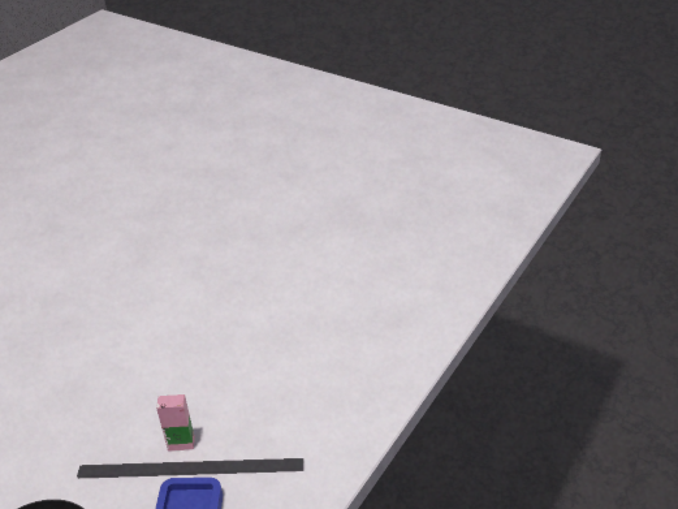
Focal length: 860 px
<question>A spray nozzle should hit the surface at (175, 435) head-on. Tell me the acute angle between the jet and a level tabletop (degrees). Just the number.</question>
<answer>0</answer>
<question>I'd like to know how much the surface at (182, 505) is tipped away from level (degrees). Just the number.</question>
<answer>0</answer>
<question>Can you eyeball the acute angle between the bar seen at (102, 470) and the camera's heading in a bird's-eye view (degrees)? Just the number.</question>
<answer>88</answer>
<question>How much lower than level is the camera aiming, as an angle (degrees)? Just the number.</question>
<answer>39</answer>
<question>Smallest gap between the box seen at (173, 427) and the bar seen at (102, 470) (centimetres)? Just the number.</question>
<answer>2</answer>
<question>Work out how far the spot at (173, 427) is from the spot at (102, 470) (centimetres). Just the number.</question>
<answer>9</answer>
